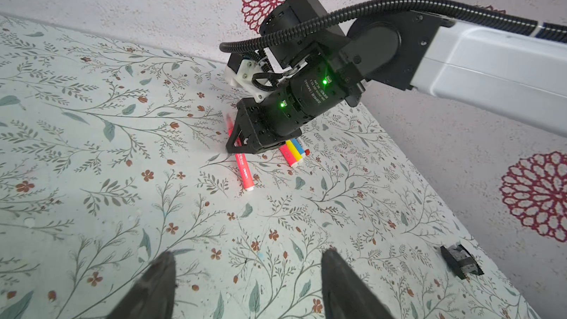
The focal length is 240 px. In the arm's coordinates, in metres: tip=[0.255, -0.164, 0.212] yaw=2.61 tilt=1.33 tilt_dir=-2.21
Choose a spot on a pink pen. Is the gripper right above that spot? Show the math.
Pink pen: pixel (248, 183)
Where the gripper would land: below the picture
Offset right in the picture ~ 0.087 m
Offset up in the picture ~ 0.194 m
Picture right, in the arm's axes = (cos(yaw), sin(yaw)) = (cos(2.61), sin(2.61)) = (-0.862, 0.507)
Picture up, in the arm's axes = (-sin(yaw), cos(yaw)) = (-0.507, -0.862)
Move = offset right * picture right + offset up * picture up = 0.087 * (-0.862, 0.507) + 0.194 * (-0.507, -0.862) = (-0.173, -0.123) m
New position = tip + move = (0.255, -0.164) + (-0.173, -0.123) = (0.082, -0.287) m
Length of the move = sqrt((-0.173)**2 + (-0.123)**2) = 0.212 m
Lined up (within 0.02 m)? 0.212 >= 0.02, so no
